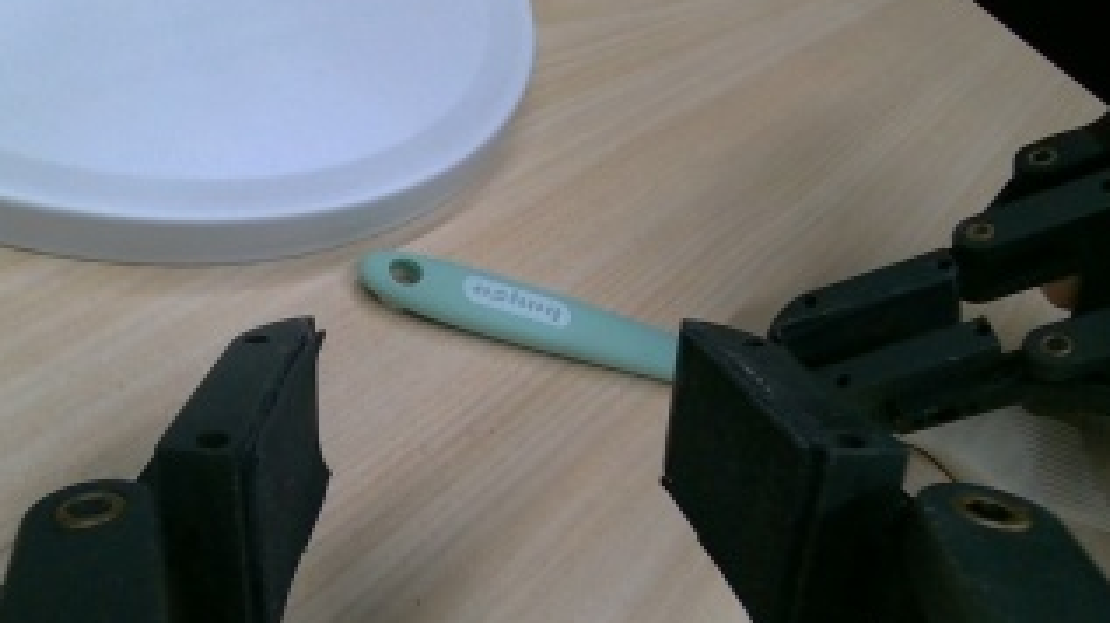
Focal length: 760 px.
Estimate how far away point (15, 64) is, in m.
0.146
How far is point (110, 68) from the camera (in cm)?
15.4
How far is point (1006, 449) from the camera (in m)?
0.203
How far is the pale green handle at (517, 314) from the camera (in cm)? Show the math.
Physical span ≈ 1.2 cm
Edges: (511, 339), (526, 285)
Apparent span = √((526 - 511)² + (339 - 285)²) = 56 px
Depth = focal length · physical span / apparent span = 760 · 1.2 / 56 = 16.3 cm
